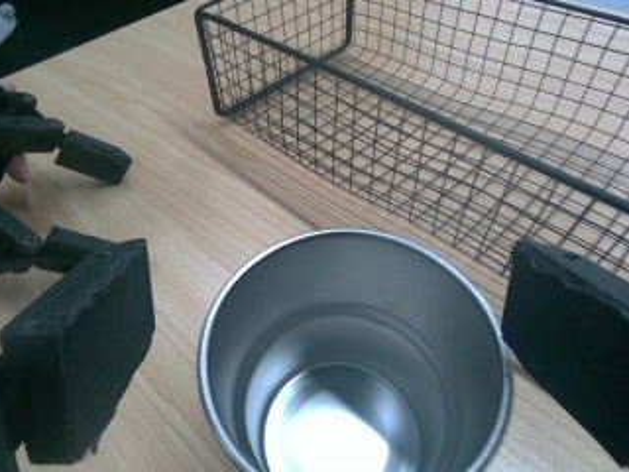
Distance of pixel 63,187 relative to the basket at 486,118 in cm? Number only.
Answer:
29.6
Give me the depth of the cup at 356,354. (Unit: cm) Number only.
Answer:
17.6
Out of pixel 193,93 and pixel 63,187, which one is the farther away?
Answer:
pixel 193,93
